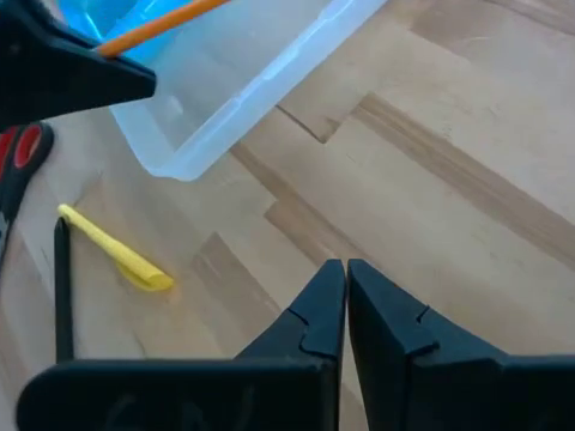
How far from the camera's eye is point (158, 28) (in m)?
0.210

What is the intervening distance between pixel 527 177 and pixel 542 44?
0.075 meters

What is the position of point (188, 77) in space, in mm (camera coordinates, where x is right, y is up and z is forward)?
(-75, 106, 305)

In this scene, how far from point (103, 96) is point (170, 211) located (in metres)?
0.089

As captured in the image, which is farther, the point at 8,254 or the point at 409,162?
the point at 8,254

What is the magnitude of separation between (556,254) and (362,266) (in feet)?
0.409

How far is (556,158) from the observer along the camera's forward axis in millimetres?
179

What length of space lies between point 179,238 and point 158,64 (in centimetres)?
15.2

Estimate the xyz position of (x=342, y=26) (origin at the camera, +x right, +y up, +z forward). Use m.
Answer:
(0.033, 0.115, 0.235)

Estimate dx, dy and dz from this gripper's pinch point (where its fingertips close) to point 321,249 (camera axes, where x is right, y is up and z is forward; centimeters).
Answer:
(0.1, -0.1, 11.4)

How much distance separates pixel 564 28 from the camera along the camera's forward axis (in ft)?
0.630

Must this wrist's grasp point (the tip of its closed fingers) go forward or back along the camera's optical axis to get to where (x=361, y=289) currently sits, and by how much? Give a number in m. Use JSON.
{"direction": "back", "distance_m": 0.022}

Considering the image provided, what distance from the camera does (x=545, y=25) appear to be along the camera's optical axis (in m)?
0.197

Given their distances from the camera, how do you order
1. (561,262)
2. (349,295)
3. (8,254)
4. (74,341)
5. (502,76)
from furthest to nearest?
(8,254)
(74,341)
(502,76)
(561,262)
(349,295)

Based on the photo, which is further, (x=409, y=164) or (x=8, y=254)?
(x=8, y=254)

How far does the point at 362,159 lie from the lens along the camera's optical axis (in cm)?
22.5

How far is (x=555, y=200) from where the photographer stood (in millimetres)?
174

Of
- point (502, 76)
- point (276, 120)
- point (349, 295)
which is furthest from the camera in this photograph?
point (276, 120)

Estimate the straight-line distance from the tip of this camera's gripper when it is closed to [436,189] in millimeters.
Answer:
115

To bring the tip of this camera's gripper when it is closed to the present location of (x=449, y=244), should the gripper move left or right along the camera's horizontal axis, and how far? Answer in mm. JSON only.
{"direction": "right", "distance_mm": 63}

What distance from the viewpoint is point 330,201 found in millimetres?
227

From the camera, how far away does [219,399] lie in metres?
0.035

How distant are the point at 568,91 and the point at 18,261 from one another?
0.410 metres

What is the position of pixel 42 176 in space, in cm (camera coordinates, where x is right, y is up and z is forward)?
(-21.5, 3.4, 35.9)

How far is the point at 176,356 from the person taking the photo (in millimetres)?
247

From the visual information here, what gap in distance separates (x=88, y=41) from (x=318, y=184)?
0.483 feet
